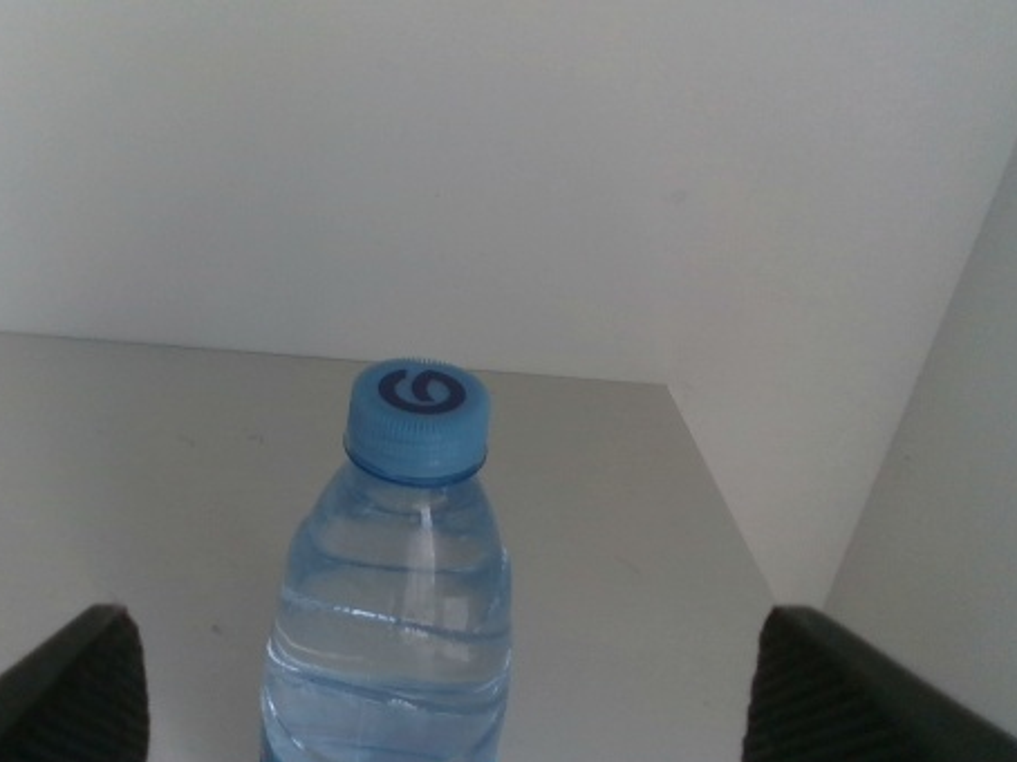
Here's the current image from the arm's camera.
Input: The bottle remains still. In the picture, must the blue cap located at 415,438 travel down or up to get to it?
A. down
B. up
Output: A.
Input: I need to know whether the blue cap located at 415,438 is too wide for fingers that open to 10 mm. Is it?
A. Yes
B. No
Output: A.
